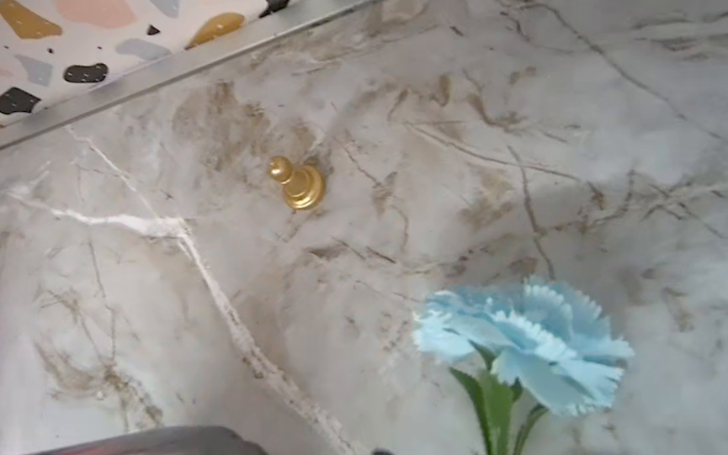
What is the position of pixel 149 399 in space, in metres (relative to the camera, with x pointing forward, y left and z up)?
(0.335, 0.131, -0.098)

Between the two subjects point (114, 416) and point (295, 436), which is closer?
point (295, 436)

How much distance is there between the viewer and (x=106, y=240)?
1.267ft

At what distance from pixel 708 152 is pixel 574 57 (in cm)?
6.6

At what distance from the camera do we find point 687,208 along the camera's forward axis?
266 millimetres

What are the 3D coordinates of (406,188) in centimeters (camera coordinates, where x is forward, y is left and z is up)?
(31.2, -1.9, 2.0)

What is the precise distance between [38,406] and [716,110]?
0.412 meters

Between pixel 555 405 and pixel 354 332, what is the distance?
0.326ft

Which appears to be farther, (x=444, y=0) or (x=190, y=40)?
(x=190, y=40)

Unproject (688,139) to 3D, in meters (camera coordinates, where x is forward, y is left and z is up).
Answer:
(0.272, -0.126, 0.036)

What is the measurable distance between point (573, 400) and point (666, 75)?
0.140 metres

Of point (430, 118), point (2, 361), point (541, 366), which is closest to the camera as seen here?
point (541, 366)

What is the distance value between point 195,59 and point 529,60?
24.1cm

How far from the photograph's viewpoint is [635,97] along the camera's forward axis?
0.933 feet

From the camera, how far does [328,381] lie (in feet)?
0.977

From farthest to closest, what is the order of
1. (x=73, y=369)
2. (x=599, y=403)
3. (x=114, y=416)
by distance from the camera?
(x=73, y=369) > (x=114, y=416) > (x=599, y=403)

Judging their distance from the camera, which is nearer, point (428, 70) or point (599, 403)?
point (599, 403)

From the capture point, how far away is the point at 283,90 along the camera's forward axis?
0.362 m

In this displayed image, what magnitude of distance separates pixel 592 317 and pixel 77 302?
1.047 feet

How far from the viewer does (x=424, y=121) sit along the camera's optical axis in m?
0.318

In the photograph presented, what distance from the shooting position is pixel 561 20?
30.6cm

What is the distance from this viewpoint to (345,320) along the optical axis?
0.304 meters

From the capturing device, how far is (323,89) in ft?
1.147
